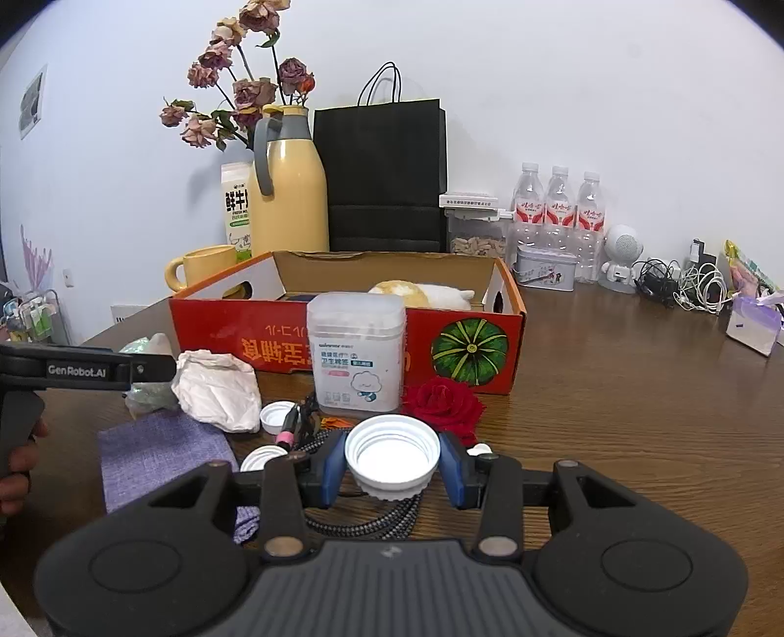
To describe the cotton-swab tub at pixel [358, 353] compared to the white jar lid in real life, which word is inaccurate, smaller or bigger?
smaller
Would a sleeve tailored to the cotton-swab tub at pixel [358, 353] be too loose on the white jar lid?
yes
